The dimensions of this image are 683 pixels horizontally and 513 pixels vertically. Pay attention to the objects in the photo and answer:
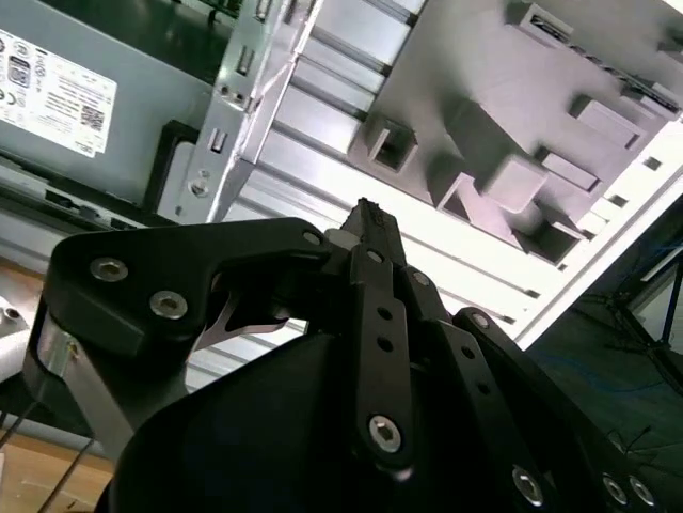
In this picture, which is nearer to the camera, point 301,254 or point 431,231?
point 301,254

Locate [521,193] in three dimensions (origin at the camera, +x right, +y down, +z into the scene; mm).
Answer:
(97, -32, 226)

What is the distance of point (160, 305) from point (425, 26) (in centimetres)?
30.7

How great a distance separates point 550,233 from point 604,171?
0.221 ft

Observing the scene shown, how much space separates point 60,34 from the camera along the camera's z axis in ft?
0.603

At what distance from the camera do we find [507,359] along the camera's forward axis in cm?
11.1

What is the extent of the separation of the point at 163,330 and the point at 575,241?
36.4 centimetres

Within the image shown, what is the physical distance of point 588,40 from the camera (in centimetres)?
30.8

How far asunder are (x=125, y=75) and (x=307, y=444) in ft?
0.629

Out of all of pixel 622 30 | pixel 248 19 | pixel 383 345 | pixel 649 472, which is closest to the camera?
pixel 383 345

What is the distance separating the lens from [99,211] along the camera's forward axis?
0.712ft

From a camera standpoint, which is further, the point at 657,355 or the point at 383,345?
the point at 657,355

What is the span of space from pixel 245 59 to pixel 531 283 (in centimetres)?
36.6

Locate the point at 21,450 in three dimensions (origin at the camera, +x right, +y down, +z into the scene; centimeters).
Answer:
(-61.9, 38.4, 81.4)

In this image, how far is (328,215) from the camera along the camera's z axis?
0.398 m

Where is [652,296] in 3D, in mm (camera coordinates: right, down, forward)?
(937, 130, 1254)

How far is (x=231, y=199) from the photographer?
303 mm

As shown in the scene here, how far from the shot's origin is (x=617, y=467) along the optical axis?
0.280ft

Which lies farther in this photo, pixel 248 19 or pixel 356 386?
pixel 248 19

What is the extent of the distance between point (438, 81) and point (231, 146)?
203mm

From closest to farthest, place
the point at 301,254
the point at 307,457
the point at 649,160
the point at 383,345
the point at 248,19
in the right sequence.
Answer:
the point at 307,457, the point at 383,345, the point at 301,254, the point at 248,19, the point at 649,160

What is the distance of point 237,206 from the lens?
39.7 centimetres

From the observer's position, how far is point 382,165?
32.4 cm
